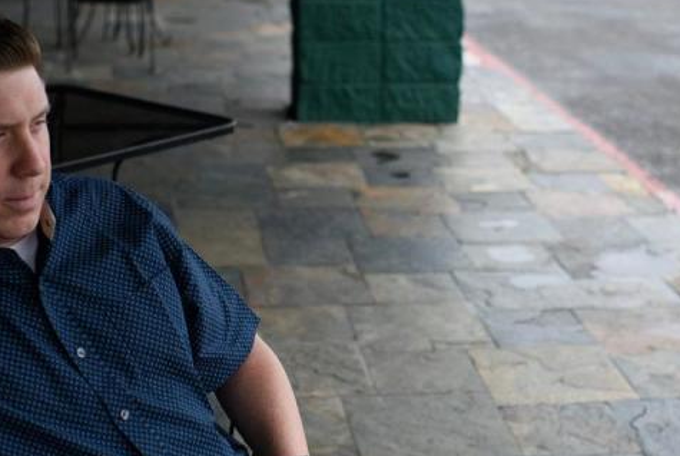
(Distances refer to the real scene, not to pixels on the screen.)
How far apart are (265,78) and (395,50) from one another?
61.1 inches

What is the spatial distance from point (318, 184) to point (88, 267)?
196 inches

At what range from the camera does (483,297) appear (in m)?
5.70

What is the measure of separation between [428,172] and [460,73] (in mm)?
1139

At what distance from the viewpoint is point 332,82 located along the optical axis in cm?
859

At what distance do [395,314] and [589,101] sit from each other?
4700mm

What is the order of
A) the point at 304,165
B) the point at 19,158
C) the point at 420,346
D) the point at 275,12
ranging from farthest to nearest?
the point at 275,12 → the point at 304,165 → the point at 420,346 → the point at 19,158

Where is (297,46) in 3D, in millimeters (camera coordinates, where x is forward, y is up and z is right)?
(8602, 1040, -247)

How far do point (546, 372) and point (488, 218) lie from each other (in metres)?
1.90

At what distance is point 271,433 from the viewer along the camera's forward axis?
2529 mm

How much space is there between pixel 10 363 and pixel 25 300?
0.33 feet

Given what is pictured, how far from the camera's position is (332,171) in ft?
24.7

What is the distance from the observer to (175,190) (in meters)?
7.08

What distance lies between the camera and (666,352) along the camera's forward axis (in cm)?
518

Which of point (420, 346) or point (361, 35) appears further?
point (361, 35)

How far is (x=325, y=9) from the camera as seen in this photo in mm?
8513

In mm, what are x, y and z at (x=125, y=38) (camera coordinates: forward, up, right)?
(11515, 1459, -1651)

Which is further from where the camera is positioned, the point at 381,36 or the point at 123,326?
the point at 381,36

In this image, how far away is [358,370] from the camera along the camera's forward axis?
16.1 ft

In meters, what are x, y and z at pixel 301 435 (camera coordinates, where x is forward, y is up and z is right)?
(2.57, -0.35, -0.07)

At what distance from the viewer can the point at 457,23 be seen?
28.0 ft

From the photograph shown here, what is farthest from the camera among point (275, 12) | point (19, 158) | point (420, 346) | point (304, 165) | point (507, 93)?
point (275, 12)
